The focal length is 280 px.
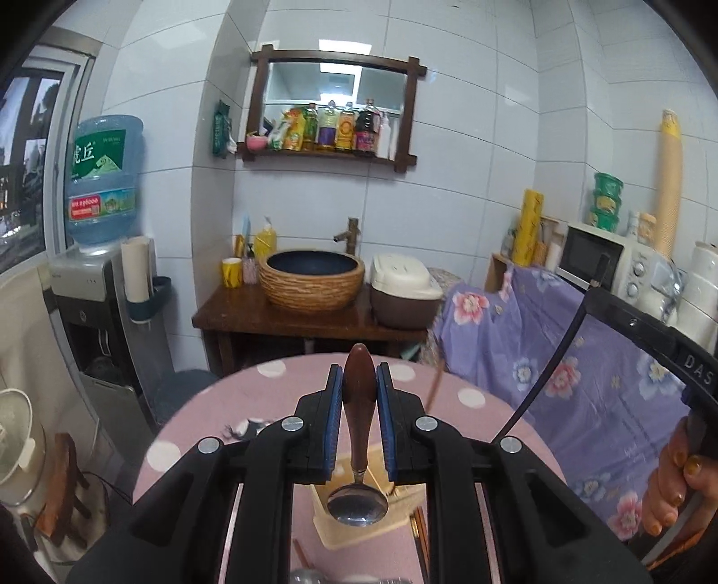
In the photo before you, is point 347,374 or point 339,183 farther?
point 339,183

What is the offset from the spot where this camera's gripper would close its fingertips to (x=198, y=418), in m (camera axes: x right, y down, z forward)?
(-0.318, 0.194, 0.309)

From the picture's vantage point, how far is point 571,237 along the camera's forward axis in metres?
0.867

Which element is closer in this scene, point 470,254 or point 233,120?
point 233,120

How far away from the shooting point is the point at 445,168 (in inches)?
44.52

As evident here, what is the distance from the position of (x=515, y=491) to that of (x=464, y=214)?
1357 mm

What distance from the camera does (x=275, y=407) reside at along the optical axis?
1.685ft

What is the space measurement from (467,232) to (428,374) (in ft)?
2.867

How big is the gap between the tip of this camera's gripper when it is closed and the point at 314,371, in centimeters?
53.9

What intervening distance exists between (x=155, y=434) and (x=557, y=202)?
6.483ft

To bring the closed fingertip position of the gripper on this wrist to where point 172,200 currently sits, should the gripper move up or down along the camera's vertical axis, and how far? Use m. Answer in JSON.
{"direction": "up", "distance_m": 0.360}

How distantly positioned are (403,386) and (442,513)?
0.604 metres

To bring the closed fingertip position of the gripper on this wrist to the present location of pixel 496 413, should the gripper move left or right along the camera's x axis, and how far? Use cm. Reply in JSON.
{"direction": "right", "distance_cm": 31.8}

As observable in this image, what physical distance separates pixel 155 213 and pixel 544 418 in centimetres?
151.2

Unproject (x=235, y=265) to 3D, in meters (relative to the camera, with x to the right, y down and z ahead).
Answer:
(-0.502, -0.146, 1.031)

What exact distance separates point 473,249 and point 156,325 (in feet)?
4.763

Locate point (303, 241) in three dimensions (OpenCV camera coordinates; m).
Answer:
(-0.254, -0.267, 1.200)

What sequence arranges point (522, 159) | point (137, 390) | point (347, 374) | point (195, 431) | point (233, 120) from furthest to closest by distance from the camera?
point (522, 159)
point (233, 120)
point (137, 390)
point (195, 431)
point (347, 374)

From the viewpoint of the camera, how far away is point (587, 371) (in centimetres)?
63.2

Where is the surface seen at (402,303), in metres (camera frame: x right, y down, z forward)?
(0.127, 0.006, 0.818)

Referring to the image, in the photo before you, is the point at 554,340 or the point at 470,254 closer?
the point at 554,340

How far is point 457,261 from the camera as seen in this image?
4.343ft

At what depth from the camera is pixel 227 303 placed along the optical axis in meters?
0.922

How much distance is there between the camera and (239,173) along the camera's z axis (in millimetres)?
1042

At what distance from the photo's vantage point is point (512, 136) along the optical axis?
106.9 centimetres

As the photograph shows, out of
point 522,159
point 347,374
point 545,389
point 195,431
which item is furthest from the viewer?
point 522,159

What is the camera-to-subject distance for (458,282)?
3.397ft
